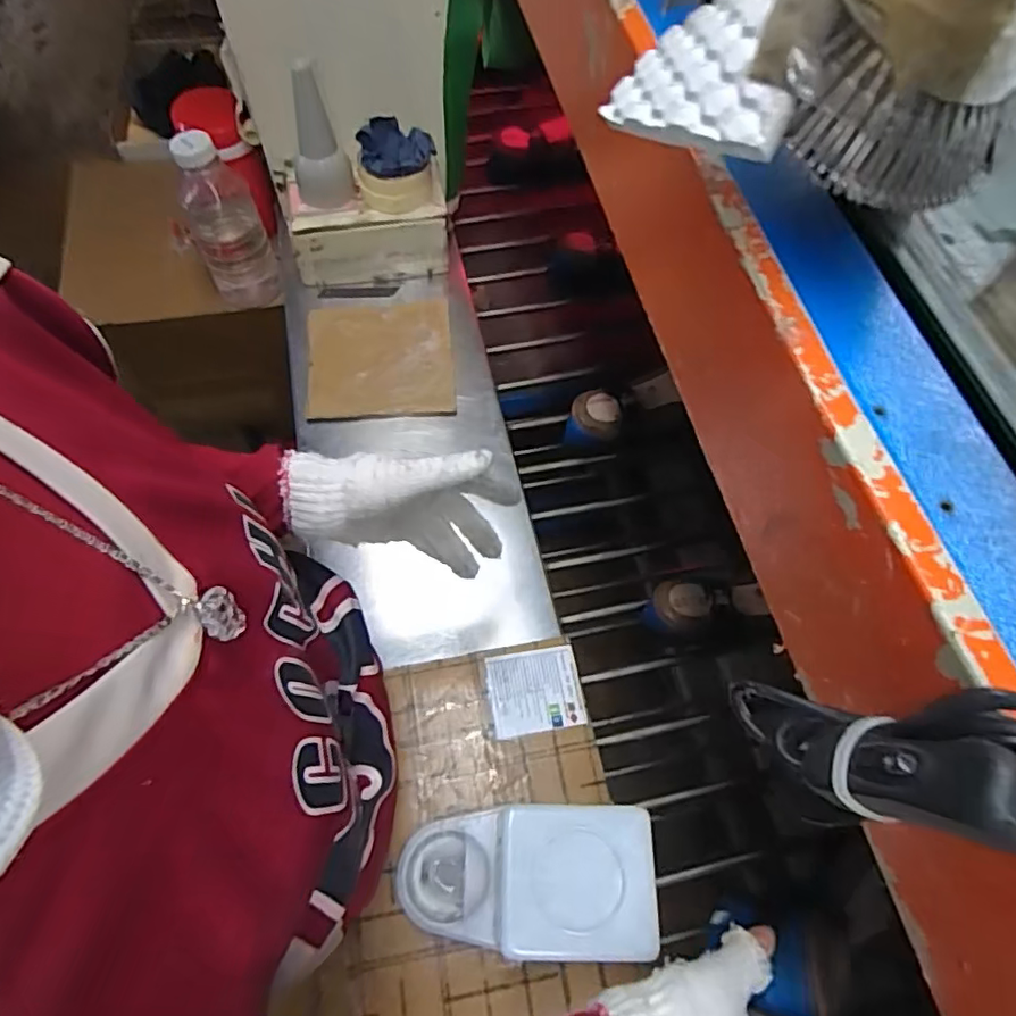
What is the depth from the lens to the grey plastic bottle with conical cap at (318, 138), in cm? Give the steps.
Edge pixels: (305, 59), (330, 210)
Real size parallel to the image plane ≈ 17.3 cm
Size in the image = √((330 − 305)² + (210 − 59)²) = 153 px
Focal length ≈ 660 px
Depth = focal length × real size / size in the image = 660 × 17.3 / 153 = 74.6 cm
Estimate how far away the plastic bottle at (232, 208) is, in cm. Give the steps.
Edge pixels: (184, 130), (259, 308)
Real size parallel to the image plane ≈ 25.7 cm
Size in the image = √((259 − 184)² + (308 − 130)²) = 193 px
Depth = focal length × real size / size in the image = 660 × 25.7 / 193 = 87.9 cm
